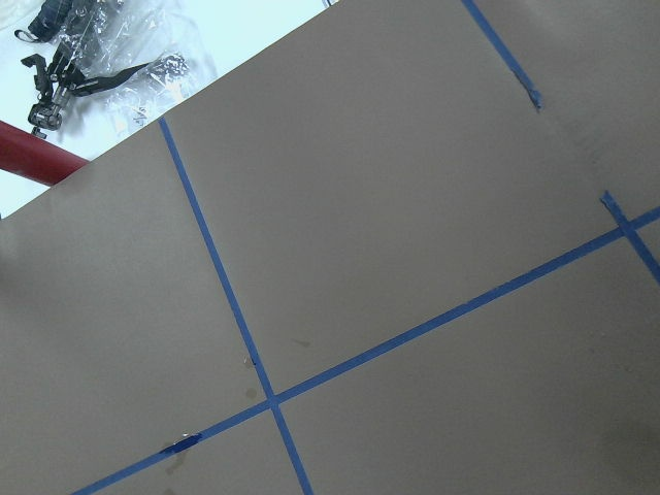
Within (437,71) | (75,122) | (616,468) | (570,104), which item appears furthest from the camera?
(75,122)

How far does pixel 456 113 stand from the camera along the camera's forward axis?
0.524 meters

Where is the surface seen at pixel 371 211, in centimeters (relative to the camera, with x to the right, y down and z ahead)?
(4.6, -4.2, 53.2)

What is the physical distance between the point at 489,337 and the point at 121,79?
66.9cm

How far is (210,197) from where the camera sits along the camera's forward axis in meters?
0.594

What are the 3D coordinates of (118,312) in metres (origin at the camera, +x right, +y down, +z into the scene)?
(-0.268, 0.079, 0.604)

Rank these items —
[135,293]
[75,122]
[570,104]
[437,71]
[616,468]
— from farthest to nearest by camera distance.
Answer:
1. [75,122]
2. [135,293]
3. [437,71]
4. [570,104]
5. [616,468]

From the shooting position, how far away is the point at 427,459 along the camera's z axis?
47.2 centimetres

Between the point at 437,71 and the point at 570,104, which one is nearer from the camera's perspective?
the point at 570,104

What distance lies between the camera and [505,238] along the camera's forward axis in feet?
1.597

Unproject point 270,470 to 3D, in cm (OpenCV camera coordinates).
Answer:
(-6.4, 23.7, 51.4)

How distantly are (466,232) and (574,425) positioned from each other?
207 mm

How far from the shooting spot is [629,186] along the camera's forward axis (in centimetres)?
46.3

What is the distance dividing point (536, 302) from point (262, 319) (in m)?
0.291

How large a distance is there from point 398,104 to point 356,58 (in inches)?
3.24

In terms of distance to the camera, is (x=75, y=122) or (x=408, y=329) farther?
(x=75, y=122)

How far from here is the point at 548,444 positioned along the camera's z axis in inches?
17.48

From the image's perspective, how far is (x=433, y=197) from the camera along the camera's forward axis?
51.5 cm

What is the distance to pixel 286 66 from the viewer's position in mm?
595

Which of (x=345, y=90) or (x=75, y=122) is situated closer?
(x=345, y=90)

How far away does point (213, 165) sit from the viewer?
0.601 meters

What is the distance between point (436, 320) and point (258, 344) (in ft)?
0.658

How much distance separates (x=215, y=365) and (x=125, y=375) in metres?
0.123
